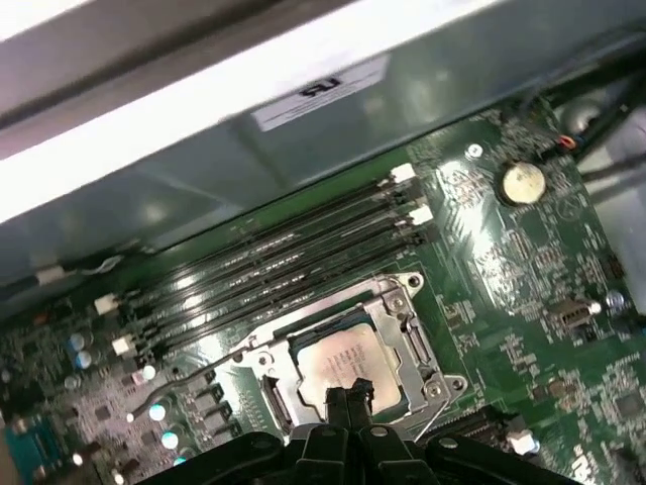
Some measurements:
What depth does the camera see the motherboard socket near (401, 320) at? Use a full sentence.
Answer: Measured from the camera, the motherboard socket near (401, 320) is 19.5 cm away.
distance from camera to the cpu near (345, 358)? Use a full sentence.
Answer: Along the camera's viewing axis, the cpu near (345, 358) is 19.0 cm out.
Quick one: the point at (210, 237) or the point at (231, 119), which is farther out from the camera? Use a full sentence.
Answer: Of the pair the point at (231, 119) and the point at (210, 237), the one farther out is the point at (210, 237).
